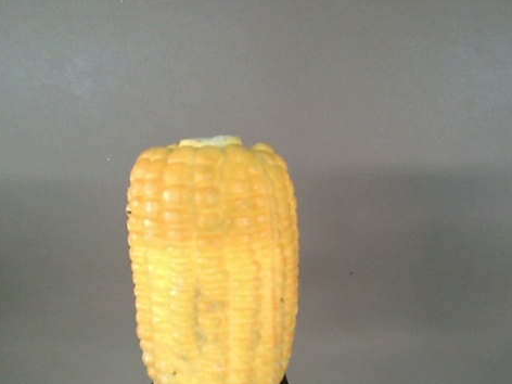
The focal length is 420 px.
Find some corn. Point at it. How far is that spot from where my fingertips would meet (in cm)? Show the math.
Where the fingertips would meet: pixel (227, 378), depth ~ 16.4 cm
Corn: pixel (213, 228), depth ~ 10.7 cm
Ahead = object depth - fingertip depth = 10.7 - 16.4 = -5.7 cm
Right of the fingertips ~ 0.0 cm
Down from the fingertips ~ -5.9 cm
Distance = sqrt(ahead**2 + right**2 + down**2) = sqrt((-5.7)**2 + 0.0**2 + (-5.9)**2) = 8.2 cm
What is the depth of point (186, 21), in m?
0.386
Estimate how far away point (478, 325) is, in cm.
46.4
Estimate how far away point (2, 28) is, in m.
0.389
